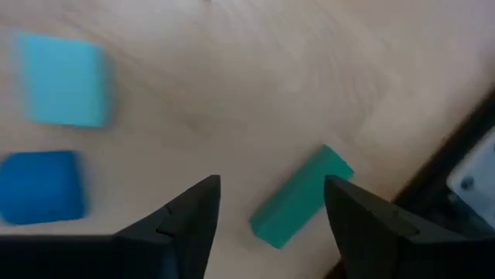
Please estimate how far the green rectangular bar lies ahead of the gripper tips along its pointing axis. Measure in mm.
Answer: Roughly 47 millimetres.
Please estimate how far the light blue square block seen at (66,80) lies ahead of the gripper tips along its pointing axis. Measure in mm.
Answer: Roughly 14 millimetres.
Please estimate how far the dark blue rounded block seen at (42,186) lies ahead of the gripper tips along its pointing axis. Measure in mm.
Answer: Roughly 10 millimetres.
In the gripper's frame of reference, is the light blue square block seen at (66,80) up or down from the jaws' axis, and how much in mm?
Answer: Around 43 millimetres up, I think.
State whether the dark blue rounded block seen at (42,186) appears left or right of the gripper.
Answer: Hmm, left.
If I want the fingers aimed exactly at the green rectangular bar, how do I shift them without going forward in mm?
Answer: Roughly 23 millimetres to the right and 36 millimetres down.
